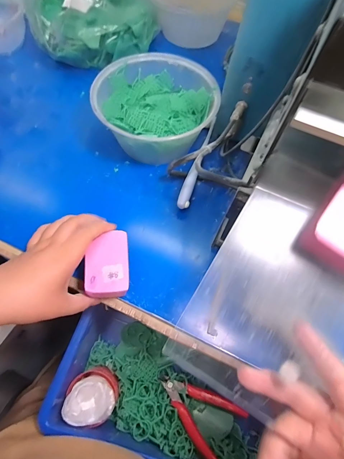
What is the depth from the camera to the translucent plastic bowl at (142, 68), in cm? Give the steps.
Edges: (90, 103), (220, 103)
Real span across the line of sight ≈ 18.9 cm
Span in the image = 220 − 90 = 130 px
Focal length ≈ 280 px
Depth = focal length × real span ÷ span in the image = 280 × 18.9 ÷ 130 = 40.7 cm
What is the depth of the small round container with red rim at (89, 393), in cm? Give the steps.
Edges: (93, 367), (93, 428)
Real span across the line of sight ≈ 8.0 cm
Span in the image = 428 − 367 = 61 px
Depth = focal length × real span ÷ span in the image = 280 × 8.0 ÷ 61 = 36.7 cm
